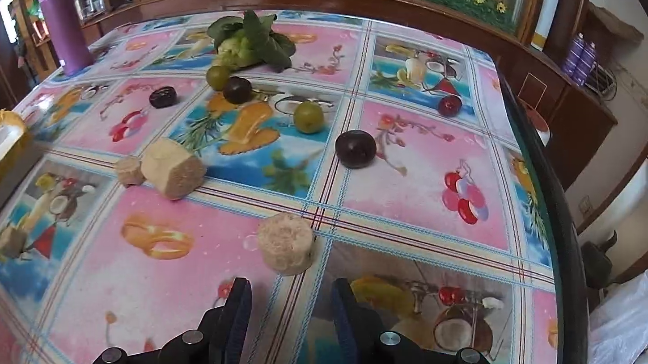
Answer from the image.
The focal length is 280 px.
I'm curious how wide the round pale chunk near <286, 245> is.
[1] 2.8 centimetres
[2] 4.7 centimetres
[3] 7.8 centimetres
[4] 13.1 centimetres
[1]
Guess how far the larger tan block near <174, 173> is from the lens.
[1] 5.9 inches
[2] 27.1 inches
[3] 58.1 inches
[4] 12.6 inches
[1]
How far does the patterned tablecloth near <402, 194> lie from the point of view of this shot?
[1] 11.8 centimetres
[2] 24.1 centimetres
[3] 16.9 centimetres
[3]
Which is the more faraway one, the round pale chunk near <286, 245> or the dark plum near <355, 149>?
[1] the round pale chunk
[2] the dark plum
[2]
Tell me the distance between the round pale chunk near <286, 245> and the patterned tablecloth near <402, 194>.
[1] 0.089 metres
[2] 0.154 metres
[1]
